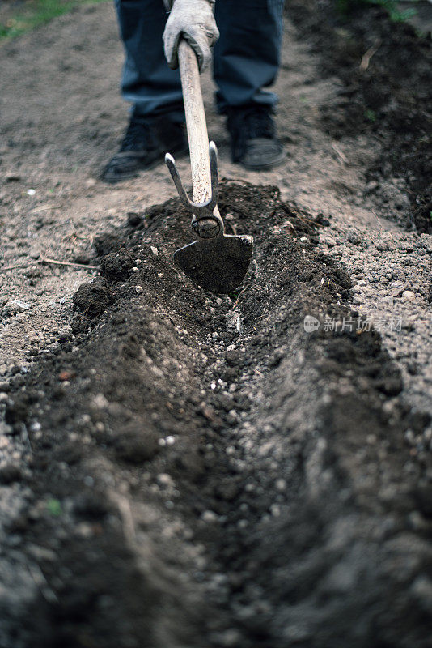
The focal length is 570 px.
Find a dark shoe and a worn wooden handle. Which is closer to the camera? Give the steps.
Dark shoe: pixel (145, 147), depth ~ 129.5 cm
Worn wooden handle: pixel (194, 122), depth ~ 93.5 cm
Compare the depths: 93.5 < 129.5
Answer: worn wooden handle
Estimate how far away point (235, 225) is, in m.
1.038
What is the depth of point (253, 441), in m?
0.768
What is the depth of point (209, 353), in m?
0.891
